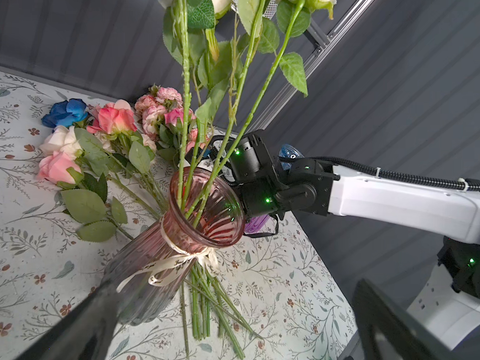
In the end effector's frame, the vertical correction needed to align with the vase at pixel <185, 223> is 67 millimeters down.
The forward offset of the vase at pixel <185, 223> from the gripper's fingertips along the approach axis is 116 millimeters.
